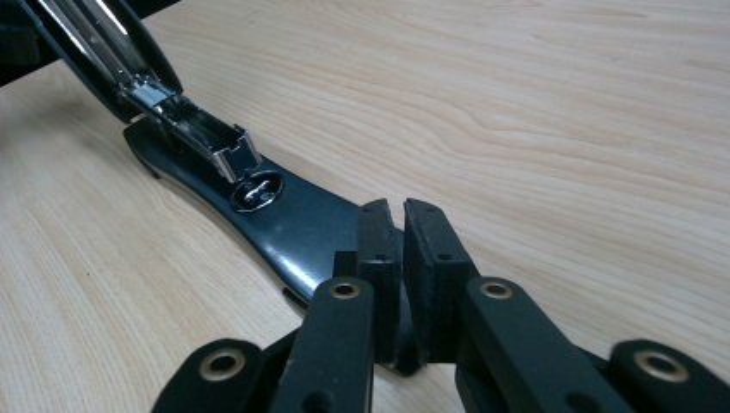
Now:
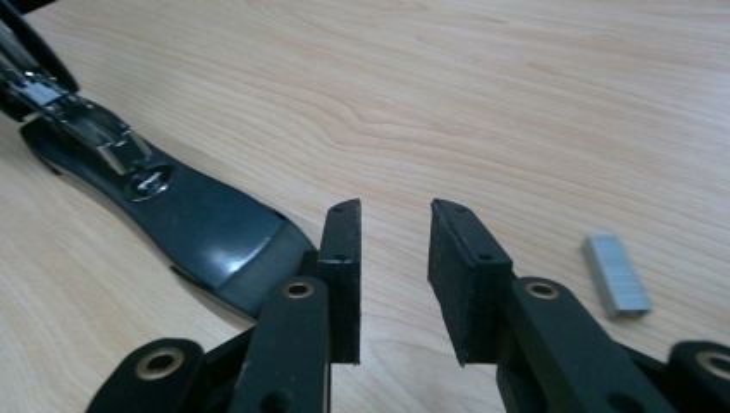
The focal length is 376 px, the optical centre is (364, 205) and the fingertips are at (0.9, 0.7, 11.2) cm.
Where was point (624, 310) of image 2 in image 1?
out of view
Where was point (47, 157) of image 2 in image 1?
[148, 160]
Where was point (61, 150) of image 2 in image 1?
[163, 153]
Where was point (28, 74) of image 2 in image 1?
[136, 76]
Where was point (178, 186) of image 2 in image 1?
[287, 197]
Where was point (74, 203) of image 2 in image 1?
[174, 210]
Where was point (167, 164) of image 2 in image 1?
[274, 172]
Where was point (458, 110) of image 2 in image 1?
[603, 116]
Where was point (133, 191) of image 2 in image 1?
[237, 201]
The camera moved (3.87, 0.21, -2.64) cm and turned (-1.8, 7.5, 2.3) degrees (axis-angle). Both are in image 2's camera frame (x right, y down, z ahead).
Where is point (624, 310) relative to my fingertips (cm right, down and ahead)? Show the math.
Same point in image 1: out of view, so can't triangulate
Estimated depth ≈ 14.2 cm
Right of the camera = (x − centre x) × depth / focal length = (624 − 364) × 14.2 / 376 = 9.8 cm
Down from the camera = (y − centre y) × depth / focal length = (310 − 205) × 14.2 / 376 = 4.0 cm
Offset = (right, down, depth) − fingertips = (9.8, 4.0, 14.2) − (0.9, 0.7, 11.2) = (8.9, 3.3, 3.0) cm
Would closing now pinch that exact spot? no
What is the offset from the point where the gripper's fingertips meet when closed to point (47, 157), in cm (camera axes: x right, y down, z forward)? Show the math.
Same point in image 1: (148, 160)
Lens distortion: small, but the shift is too small to rely on once the turn is undone
Estimated depth ≈ 23.0 cm
Right of the camera ≈ -19.6 cm
Down from the camera ≈ -3.0 cm
Offset = (right, down, depth) − fingertips = (-19.6, -3.0, 23.0) − (0.9, 0.7, 11.2) = (-20.5, -3.7, 11.8) cm
Would closing now pinch that exact spot? no
